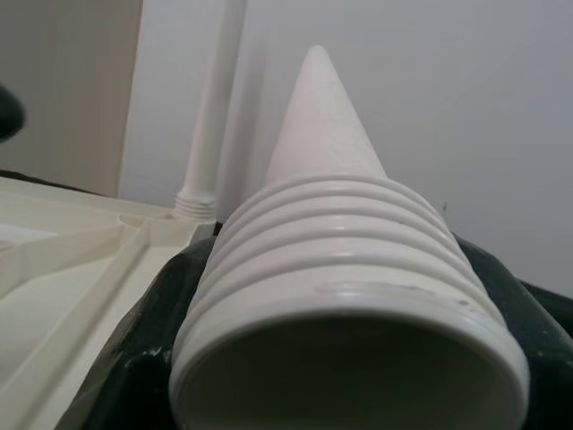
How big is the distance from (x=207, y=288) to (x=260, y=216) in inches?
0.57

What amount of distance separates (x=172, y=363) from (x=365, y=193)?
0.041 m

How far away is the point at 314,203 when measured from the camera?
57 mm

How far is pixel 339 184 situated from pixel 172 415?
4.7 centimetres

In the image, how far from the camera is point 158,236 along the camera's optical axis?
34.8 cm

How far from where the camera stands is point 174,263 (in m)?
0.070

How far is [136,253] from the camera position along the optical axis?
31.8 cm

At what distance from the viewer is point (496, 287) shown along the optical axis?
63mm

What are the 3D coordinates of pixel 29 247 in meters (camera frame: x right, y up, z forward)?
(-0.207, -0.031, 0.291)

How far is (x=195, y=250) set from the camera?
7.3 cm

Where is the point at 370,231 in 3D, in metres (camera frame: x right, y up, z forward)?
(0.013, -0.003, 0.054)

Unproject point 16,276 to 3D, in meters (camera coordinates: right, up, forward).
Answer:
(-0.208, -0.052, 0.277)

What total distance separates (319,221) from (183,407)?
0.038 m

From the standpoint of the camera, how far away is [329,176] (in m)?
0.060

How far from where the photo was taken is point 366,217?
0.055 metres

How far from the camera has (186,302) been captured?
2.42 inches
